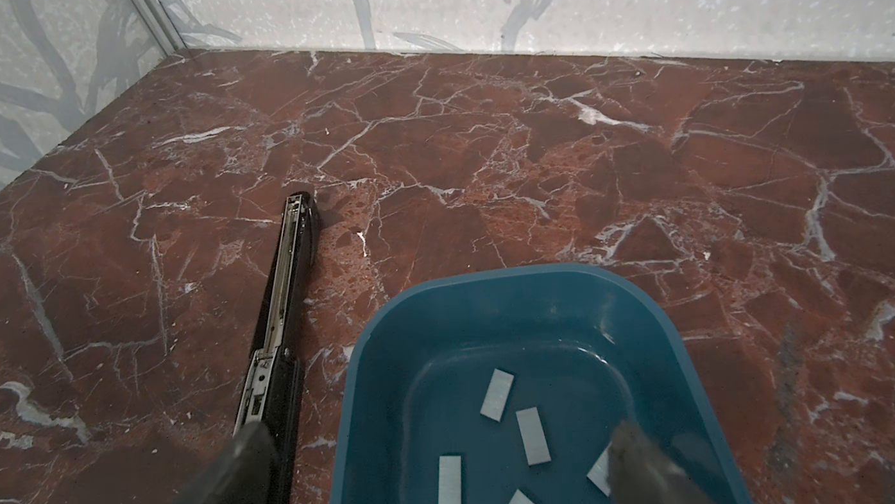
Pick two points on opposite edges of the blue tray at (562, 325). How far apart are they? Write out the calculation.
Physical size ≈ 16.5 cm
Edge pixels: (341, 420), (716, 420)
Apparent size = 716 - 341 = 375 px
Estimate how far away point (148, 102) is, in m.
0.623
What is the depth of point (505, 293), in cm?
25.3
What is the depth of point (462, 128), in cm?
44.6
